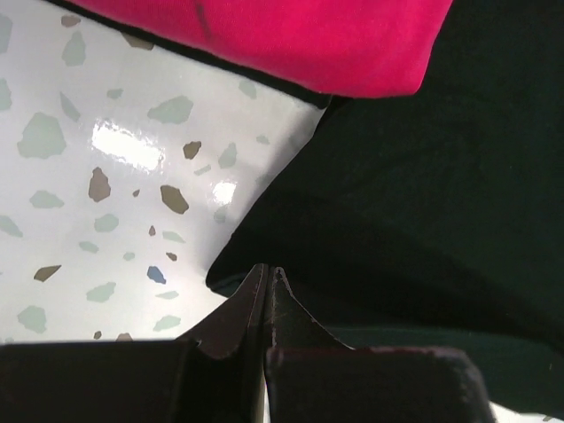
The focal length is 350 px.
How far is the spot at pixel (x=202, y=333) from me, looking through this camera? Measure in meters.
approx. 0.077 m
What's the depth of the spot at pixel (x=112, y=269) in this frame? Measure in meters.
approx. 0.223 m
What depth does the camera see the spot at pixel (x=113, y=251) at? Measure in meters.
approx. 0.219 m
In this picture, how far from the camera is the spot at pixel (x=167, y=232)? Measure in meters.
approx. 0.220 m
